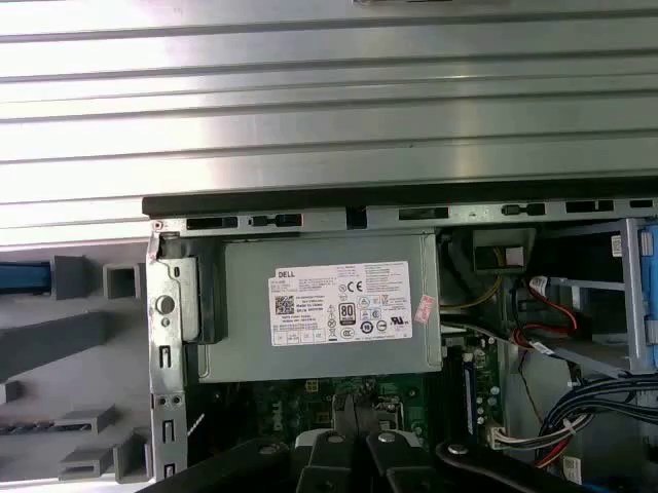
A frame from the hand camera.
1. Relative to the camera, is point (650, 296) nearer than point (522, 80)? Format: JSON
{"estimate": true}
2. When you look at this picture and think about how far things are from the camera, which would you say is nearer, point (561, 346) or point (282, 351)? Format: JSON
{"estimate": "point (282, 351)"}
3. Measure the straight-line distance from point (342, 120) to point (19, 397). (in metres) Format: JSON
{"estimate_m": 0.390}
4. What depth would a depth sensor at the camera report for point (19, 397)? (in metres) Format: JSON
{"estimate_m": 0.364}
